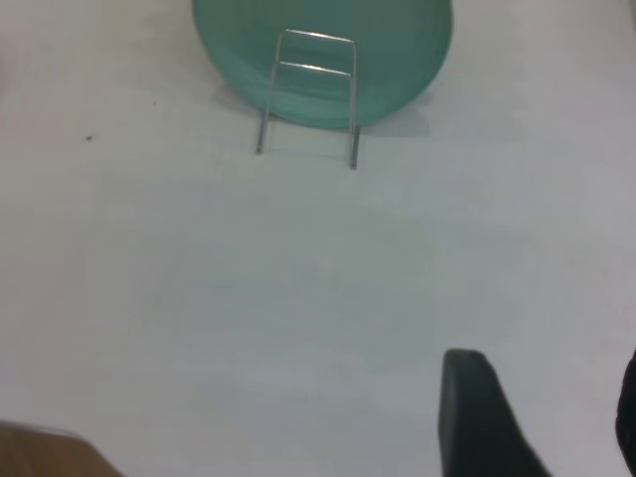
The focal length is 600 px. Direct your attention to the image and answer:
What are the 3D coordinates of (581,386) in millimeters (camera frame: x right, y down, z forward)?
(197, 105, 447)

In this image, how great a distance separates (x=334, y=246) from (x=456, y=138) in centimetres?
16.7

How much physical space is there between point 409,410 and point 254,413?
0.109 meters

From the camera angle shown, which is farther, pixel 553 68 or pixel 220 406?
pixel 553 68

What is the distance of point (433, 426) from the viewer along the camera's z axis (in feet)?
1.394

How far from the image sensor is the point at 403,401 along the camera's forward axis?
1.418 feet

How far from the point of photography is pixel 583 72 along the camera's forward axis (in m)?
0.619

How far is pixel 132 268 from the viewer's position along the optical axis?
1.557 ft

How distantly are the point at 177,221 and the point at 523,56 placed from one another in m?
0.392

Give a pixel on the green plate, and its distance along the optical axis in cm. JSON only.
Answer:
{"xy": [323, 50], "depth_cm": 53.6}

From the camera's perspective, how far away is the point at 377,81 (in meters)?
0.541

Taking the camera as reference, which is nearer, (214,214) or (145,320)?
(145,320)

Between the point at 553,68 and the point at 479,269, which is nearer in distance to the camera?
the point at 479,269

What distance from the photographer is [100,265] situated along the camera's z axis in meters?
0.474

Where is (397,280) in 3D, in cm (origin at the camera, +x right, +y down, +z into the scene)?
(6.7, 3.0, 48.3)

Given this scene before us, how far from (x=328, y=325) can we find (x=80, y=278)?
7.61 inches

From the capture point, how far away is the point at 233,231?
498 mm

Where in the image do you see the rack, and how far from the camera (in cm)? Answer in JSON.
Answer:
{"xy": [308, 94], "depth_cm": 54.9}

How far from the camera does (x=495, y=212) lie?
52.3 cm
